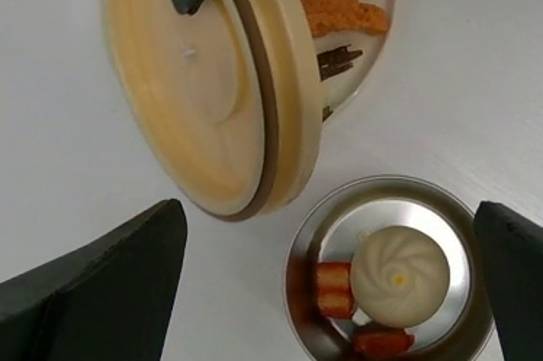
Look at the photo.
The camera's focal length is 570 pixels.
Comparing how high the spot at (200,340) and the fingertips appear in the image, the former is lower.
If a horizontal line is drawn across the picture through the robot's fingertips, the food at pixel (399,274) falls below it.
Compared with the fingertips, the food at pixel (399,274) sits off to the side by 1.3 inches to the right.
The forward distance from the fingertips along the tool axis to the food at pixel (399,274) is 2.7 inches.
